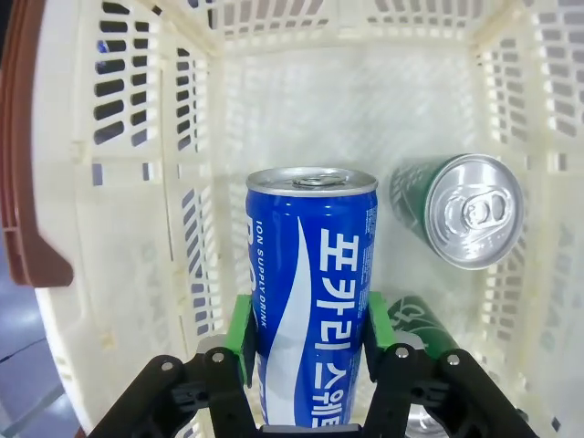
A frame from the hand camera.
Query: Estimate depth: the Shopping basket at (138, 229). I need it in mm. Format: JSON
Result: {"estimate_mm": 160}
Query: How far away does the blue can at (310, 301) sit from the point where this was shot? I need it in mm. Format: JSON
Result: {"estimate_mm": 114}
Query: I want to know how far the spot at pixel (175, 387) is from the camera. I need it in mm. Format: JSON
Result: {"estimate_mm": 90}
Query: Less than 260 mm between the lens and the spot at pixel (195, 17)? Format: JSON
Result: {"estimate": true}
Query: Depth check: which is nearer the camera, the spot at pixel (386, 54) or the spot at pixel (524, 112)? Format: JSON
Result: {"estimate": "spot at pixel (524, 112)"}
